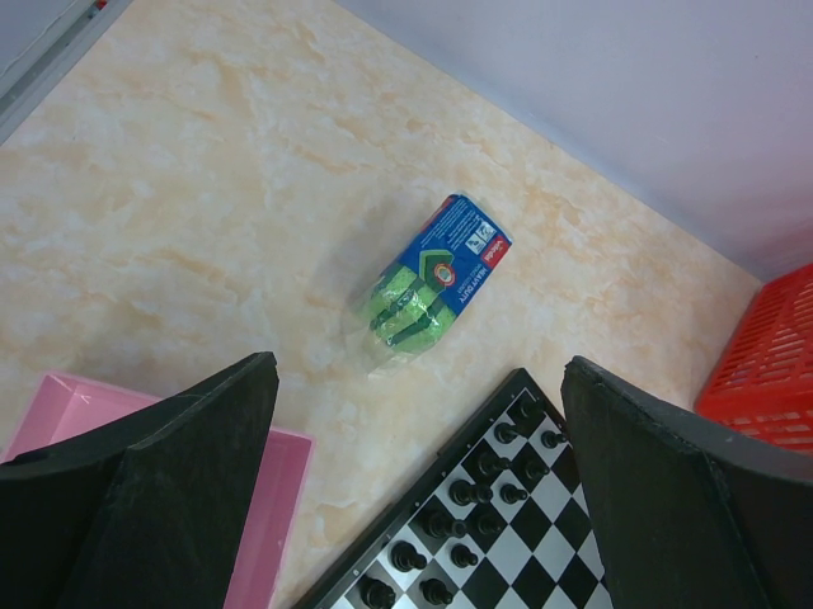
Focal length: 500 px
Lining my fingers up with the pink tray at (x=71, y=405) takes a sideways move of 21.6 centimeters left.
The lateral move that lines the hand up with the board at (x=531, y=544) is 9.5 centimeters right.
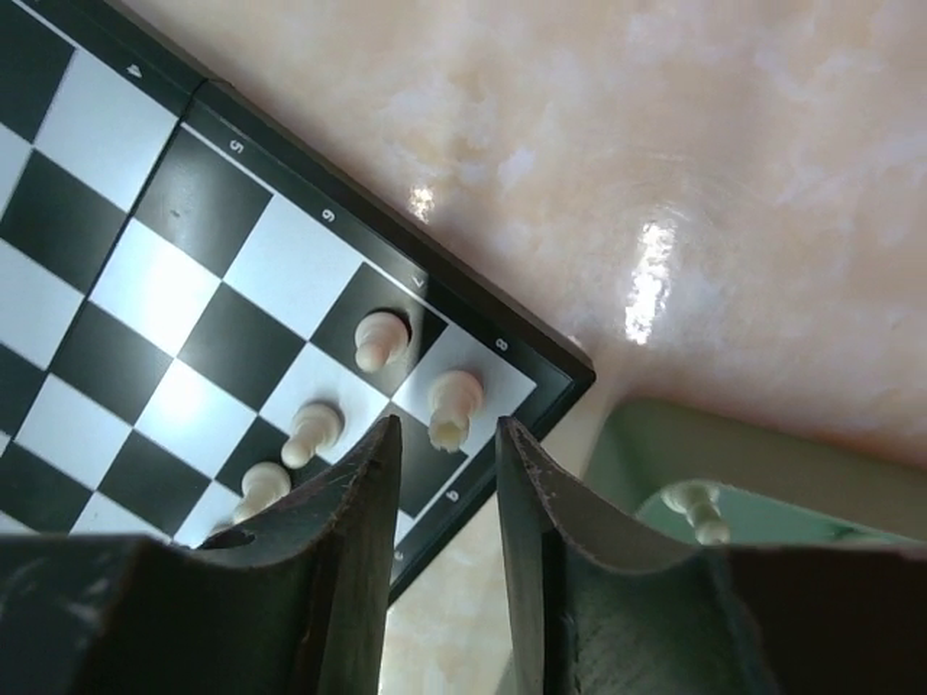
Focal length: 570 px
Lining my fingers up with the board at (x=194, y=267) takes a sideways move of 7.7 centimeters left.
